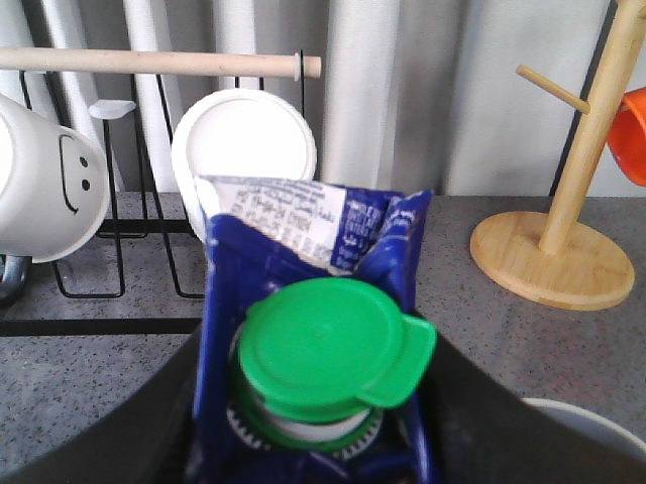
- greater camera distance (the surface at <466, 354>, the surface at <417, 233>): the surface at <466, 354>
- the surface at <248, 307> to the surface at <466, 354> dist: 28.8cm
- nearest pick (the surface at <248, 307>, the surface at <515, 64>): the surface at <248, 307>
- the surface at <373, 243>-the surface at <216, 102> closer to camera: the surface at <373, 243>
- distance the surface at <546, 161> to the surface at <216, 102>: 37.8cm
